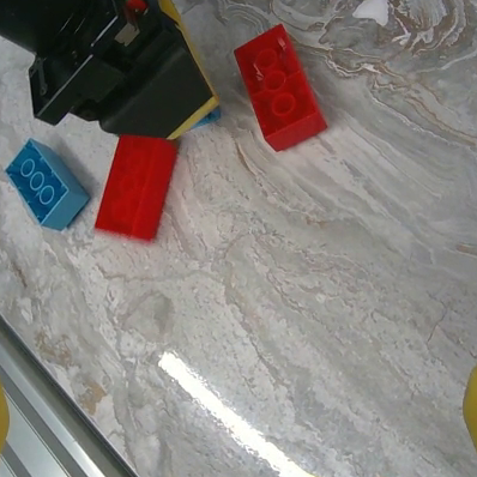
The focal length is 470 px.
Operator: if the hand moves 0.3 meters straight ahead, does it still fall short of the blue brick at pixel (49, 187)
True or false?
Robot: false
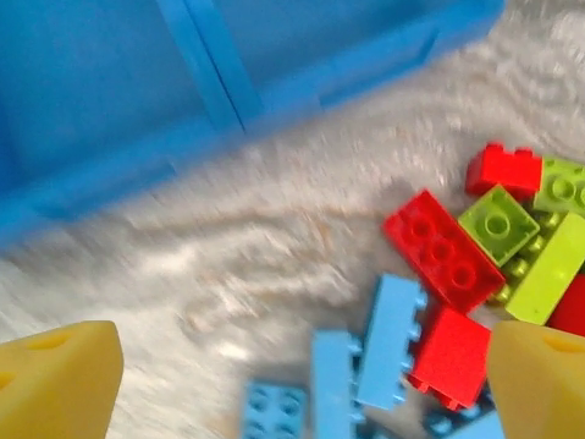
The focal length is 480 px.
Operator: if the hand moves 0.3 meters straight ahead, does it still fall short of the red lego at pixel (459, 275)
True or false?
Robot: false
